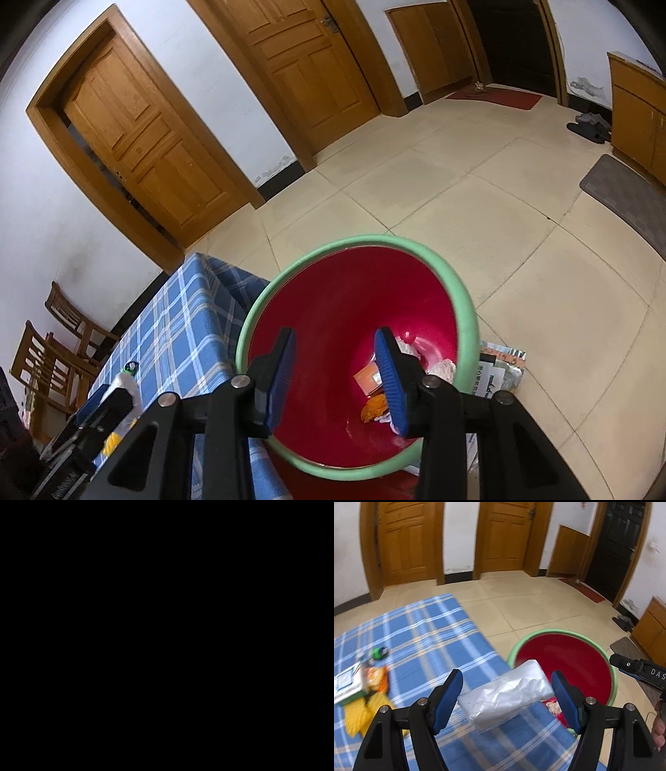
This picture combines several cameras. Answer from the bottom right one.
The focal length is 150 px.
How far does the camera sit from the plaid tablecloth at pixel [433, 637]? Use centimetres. 26.8 cm.
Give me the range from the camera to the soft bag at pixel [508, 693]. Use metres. 0.101 m.
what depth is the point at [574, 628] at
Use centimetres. 125.3 cm.
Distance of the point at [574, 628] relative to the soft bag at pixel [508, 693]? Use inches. 53.1 in.
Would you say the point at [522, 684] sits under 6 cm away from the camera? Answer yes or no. No.
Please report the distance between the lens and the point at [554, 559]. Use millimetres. 1948 mm.
